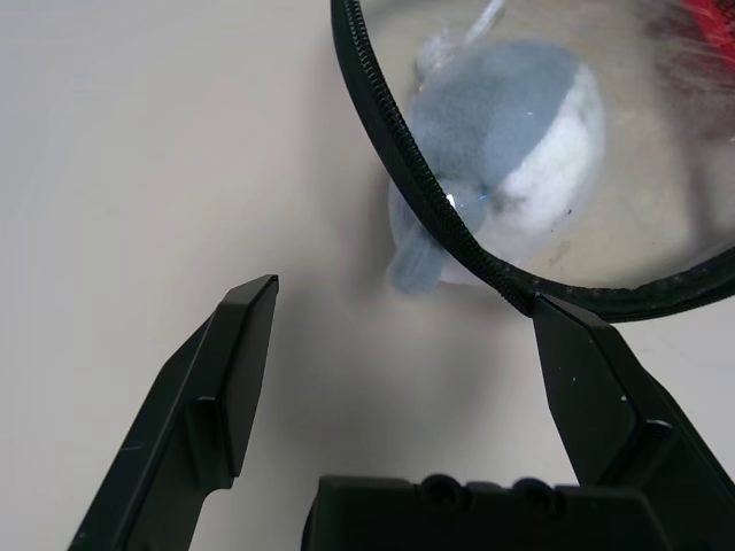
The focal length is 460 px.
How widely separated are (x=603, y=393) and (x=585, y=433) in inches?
0.47

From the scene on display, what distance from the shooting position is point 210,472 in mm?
87

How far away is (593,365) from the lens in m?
0.10

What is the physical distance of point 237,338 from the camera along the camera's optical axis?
0.306 feet

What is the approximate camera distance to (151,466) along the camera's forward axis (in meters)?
0.07

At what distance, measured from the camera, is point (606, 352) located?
0.306 ft

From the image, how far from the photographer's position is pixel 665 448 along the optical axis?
0.08 metres

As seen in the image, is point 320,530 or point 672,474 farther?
point 672,474

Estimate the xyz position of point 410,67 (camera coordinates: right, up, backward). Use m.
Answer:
(0.020, 0.096, -0.206)

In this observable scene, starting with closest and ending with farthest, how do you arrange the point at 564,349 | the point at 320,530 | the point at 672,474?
1. the point at 320,530
2. the point at 672,474
3. the point at 564,349

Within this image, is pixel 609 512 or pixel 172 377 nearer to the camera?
pixel 609 512

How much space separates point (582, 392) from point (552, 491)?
0.143 ft

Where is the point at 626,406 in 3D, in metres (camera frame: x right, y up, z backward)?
(0.047, -0.023, -0.082)

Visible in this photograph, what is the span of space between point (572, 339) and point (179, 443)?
85 mm

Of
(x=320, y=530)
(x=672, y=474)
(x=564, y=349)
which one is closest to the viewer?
(x=320, y=530)

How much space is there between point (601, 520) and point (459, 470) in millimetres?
124

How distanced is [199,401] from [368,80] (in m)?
0.08

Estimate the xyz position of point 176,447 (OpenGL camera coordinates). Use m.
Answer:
(-0.031, -0.027, -0.073)

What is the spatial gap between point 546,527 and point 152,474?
0.05 m

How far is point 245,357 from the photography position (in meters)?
0.10

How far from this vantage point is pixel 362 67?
0.11 m

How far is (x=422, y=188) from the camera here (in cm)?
11.3

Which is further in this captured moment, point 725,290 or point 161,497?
point 725,290
